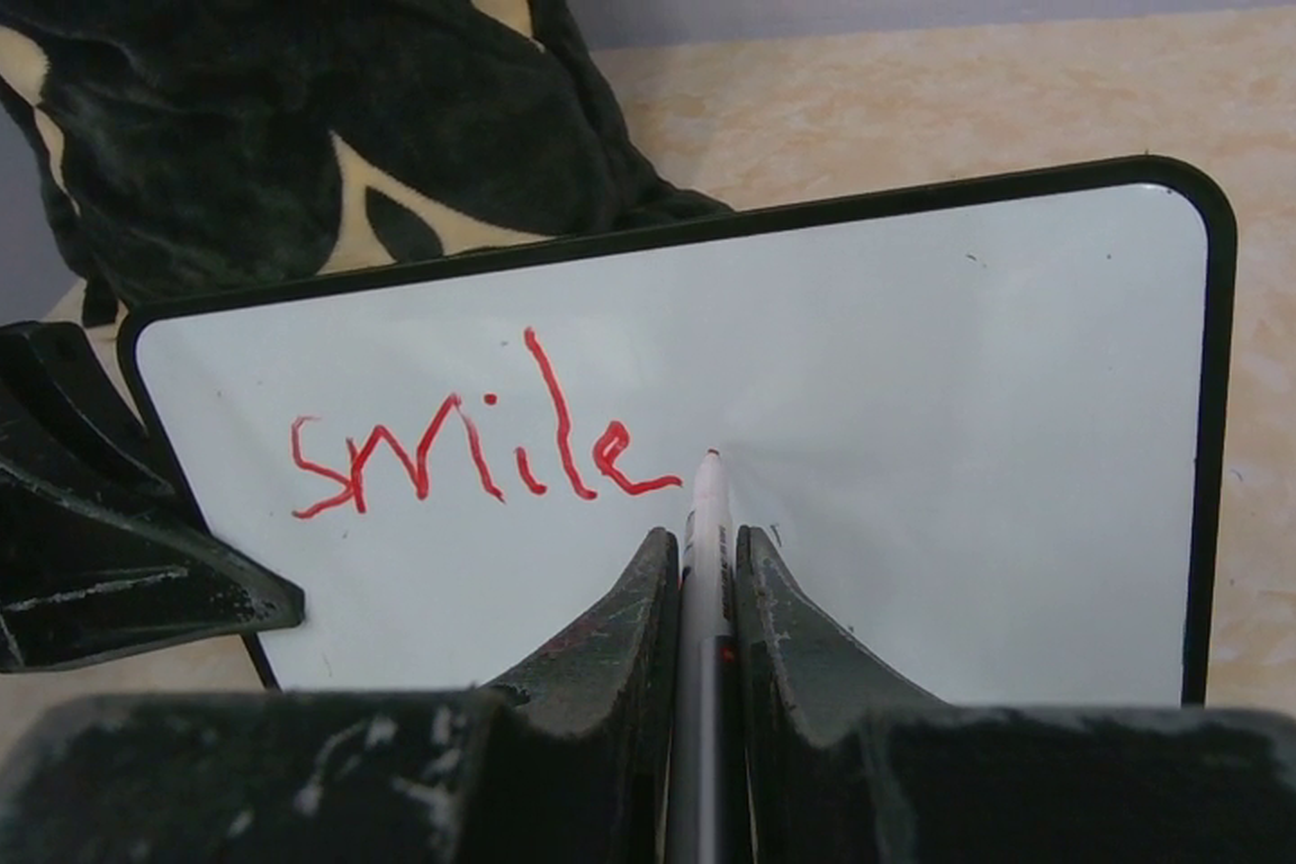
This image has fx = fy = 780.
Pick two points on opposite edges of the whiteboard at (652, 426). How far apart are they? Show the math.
Actual size ≈ 29.8 cm
Opposite edges: (147, 422), (1220, 432)
Size in pixels = sqrt((1220 - 147)^2 + (432 - 422)^2) = 1073 px
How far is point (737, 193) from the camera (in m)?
0.494
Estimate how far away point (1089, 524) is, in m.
0.195
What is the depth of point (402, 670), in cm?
25.6
